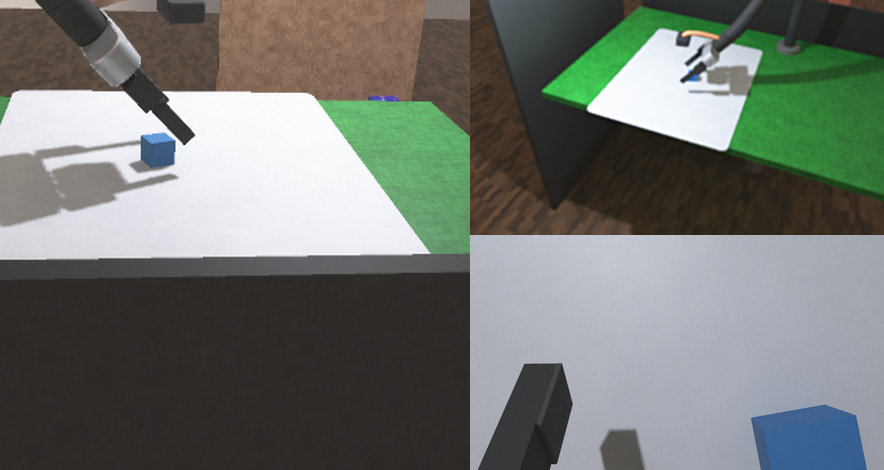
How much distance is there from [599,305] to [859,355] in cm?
10.6

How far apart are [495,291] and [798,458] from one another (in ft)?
0.443

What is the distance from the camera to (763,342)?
0.153 meters

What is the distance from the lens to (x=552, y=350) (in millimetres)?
157

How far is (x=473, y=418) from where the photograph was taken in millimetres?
158

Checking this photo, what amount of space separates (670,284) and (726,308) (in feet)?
0.081

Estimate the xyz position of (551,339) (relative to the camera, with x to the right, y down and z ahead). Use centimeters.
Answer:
(-5.2, -0.5, 15.7)

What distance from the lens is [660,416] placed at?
0.506ft

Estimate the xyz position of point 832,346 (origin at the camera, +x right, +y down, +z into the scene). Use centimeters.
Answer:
(6.2, -0.2, 15.1)

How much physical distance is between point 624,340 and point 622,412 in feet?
0.095

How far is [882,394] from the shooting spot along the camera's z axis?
0.150 meters

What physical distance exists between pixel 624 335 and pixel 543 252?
49mm

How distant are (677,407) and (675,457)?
0.020 metres

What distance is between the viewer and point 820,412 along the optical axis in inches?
5.44

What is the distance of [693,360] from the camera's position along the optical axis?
0.154m

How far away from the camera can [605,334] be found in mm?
156

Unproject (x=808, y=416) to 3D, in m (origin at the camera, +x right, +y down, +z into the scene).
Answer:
(0.046, 0.022, 0.133)

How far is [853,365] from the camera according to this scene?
0.494ft
